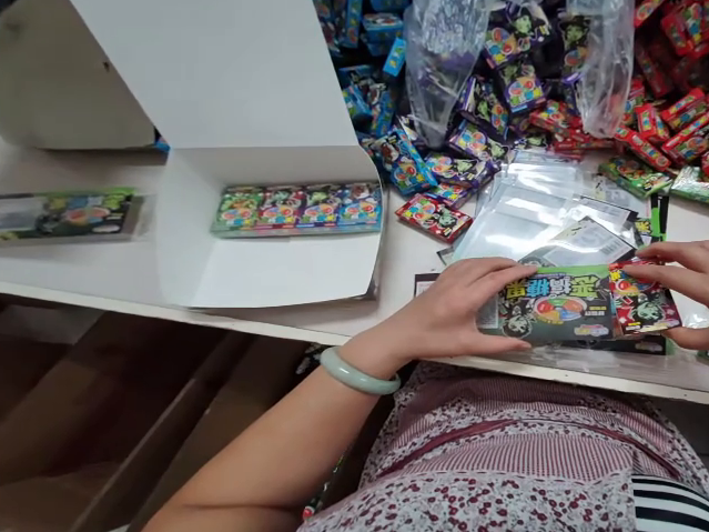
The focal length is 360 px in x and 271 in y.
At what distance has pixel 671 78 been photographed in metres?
0.32

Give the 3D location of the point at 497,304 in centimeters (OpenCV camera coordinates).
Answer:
(11.4, 4.3, 29.7)

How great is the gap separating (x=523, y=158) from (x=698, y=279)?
31.9 centimetres

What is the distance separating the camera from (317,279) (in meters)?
0.43

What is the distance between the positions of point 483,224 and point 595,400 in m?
0.30

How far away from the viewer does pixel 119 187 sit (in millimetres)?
607

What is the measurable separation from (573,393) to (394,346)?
23.6cm

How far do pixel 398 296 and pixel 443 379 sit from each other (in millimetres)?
163

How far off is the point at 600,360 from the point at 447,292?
0.18 meters

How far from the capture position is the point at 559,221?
36.1cm

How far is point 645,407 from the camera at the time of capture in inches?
11.73

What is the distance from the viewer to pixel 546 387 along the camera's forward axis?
36.5cm

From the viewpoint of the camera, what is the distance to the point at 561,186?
38.2 cm

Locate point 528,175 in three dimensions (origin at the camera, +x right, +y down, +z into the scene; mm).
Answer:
(196, -152, 410)

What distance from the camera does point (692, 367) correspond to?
0.25m

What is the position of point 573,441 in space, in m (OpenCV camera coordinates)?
(0.171, 0.201, 0.253)

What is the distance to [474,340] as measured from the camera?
0.27 meters

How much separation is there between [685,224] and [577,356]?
0.25 metres
